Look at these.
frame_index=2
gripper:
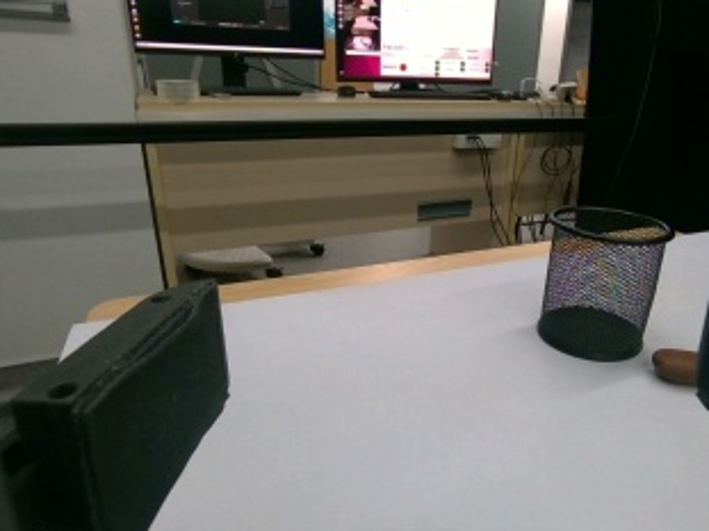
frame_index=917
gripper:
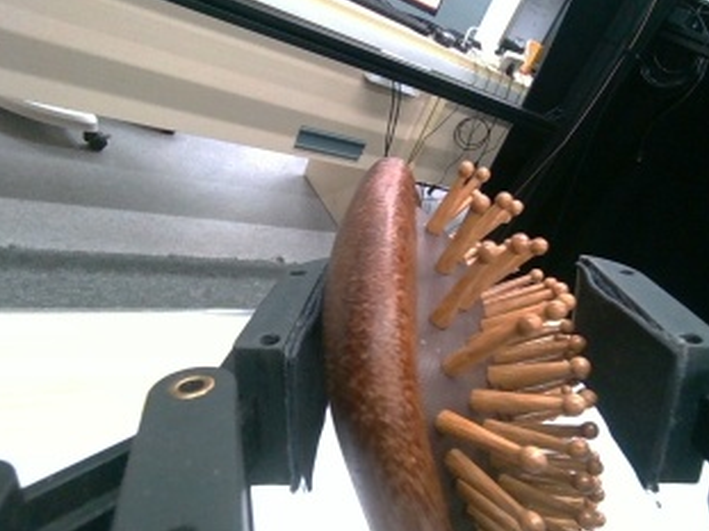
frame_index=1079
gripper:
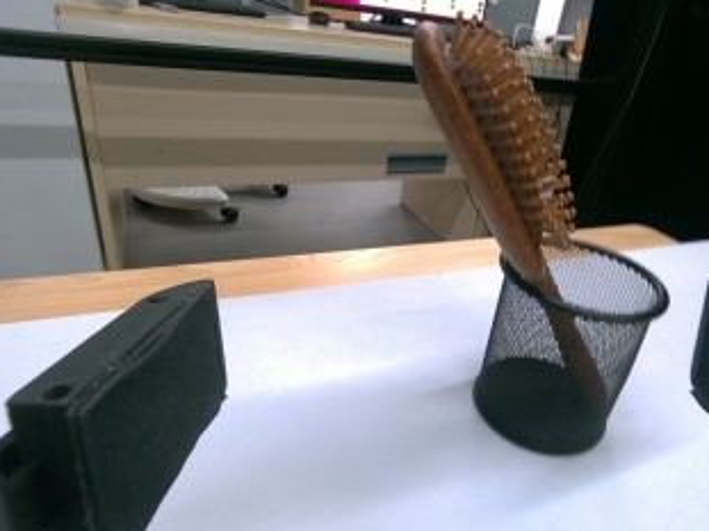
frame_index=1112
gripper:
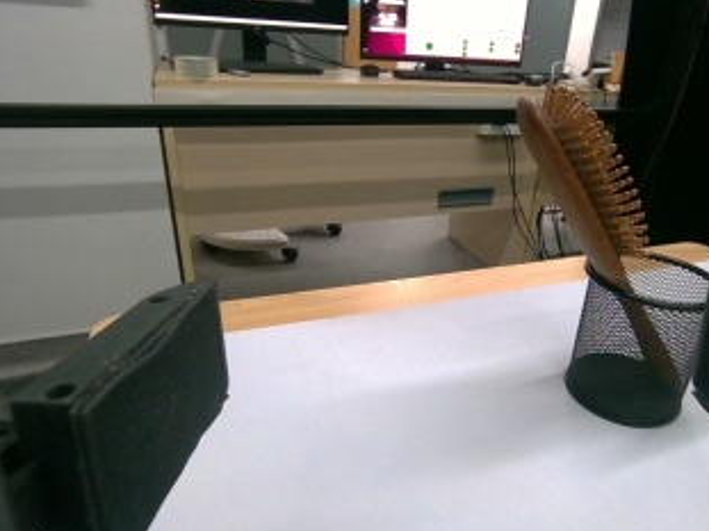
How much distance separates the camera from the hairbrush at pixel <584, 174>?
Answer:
About 0.27 m.
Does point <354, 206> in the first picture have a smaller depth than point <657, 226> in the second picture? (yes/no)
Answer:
No.
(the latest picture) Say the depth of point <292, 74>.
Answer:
About 1.54 m.
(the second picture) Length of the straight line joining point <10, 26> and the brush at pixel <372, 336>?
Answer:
About 1.25 m.
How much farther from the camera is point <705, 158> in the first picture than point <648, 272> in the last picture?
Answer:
1.08 m.
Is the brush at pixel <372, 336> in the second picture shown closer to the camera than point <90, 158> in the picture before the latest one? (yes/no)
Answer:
Yes.
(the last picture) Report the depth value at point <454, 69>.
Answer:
About 1.77 m.
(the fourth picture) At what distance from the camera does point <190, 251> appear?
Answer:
About 1.45 m.
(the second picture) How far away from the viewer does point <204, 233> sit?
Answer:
About 1.50 m.
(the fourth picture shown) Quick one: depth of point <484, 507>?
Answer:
About 0.26 m.
